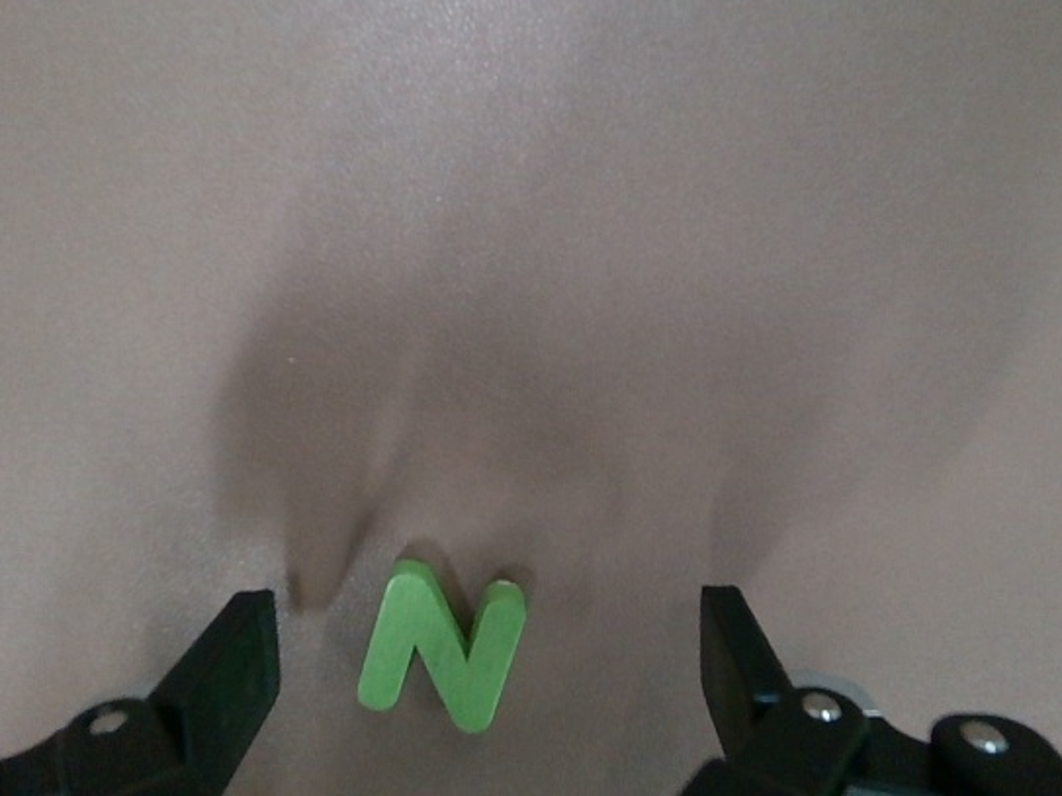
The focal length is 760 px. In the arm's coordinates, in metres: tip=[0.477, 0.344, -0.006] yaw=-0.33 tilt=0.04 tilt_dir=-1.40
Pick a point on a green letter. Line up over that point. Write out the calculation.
Green letter: pixel (413, 619)
Where the gripper would land: (488, 605)
Error right in the image ≈ -0.015 m
Error up in the image ≈ 0.001 m
Image right, in the arm's axes = (cos(yaw), sin(yaw)) = (cos(-0.33), sin(-0.33)) = (0.946, -0.324)
Image up, in the arm's axes = (-sin(yaw), cos(yaw)) = (0.324, 0.946)
Move = error right × image right + error up × image up = -0.015 × (0.946, -0.324) + 0.001 × (0.324, 0.946) = (-0.014, 0.006) m
New position = tip + move = (0.477, 0.344) + (-0.014, 0.006) = (0.463, 0.350) m
Length of the move = √((-0.014)² + 0.006²) = 0.015 m
Already lined up (within 0.02 m)? 0.015 < 0.02, so yes
